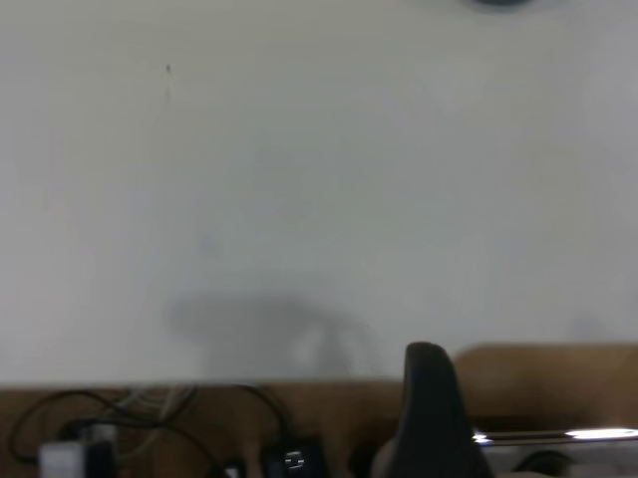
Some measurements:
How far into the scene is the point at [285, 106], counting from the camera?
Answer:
Close to 480 mm.
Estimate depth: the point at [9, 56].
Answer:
The camera is 476 mm from the point at [9, 56].
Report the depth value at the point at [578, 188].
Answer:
About 481 mm.
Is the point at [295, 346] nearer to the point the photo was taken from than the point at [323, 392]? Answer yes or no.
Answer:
Yes.
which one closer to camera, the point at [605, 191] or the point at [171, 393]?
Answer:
The point at [605, 191] is in front.
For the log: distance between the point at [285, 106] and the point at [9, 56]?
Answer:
Looks like 216 mm.
